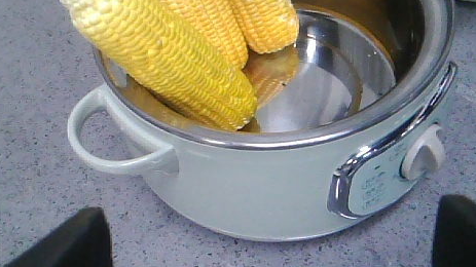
Q: From the fingertips, how far forward (along the gripper axis) is the leaning cob?
A: 6.8 inches
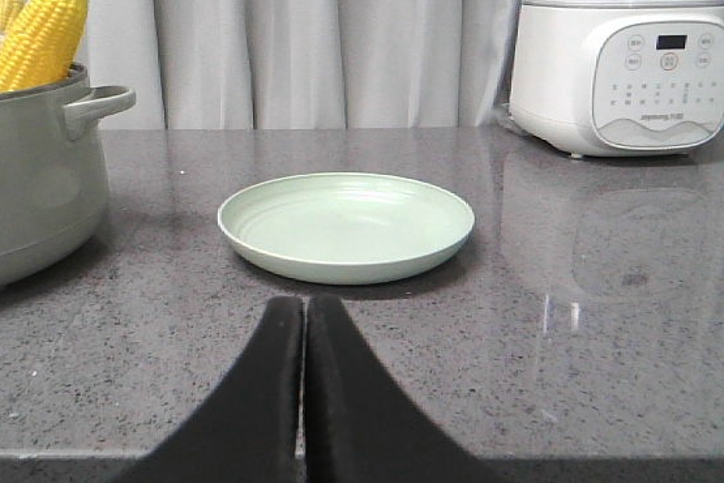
Q: From the fingertips, how far forward (along the gripper axis) is the green plate located at 346,226?
A: 14.8 inches
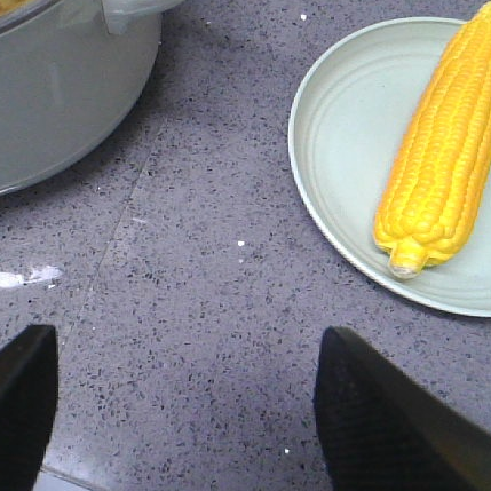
Q: From the fingertips, how far forward (along the gripper axis) is the green plate located at 329,142?
A: 9.7 inches
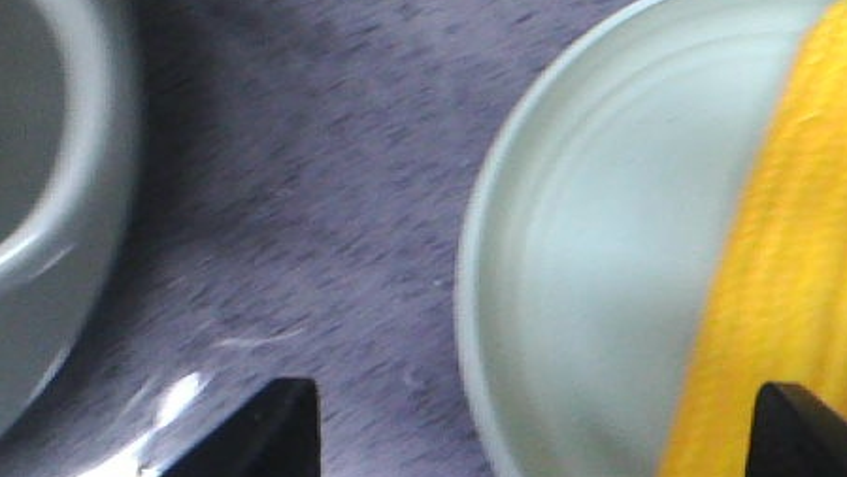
Q: From the fingertips, how far forward (along the gripper axis) is the cob?
A: 4.3 inches
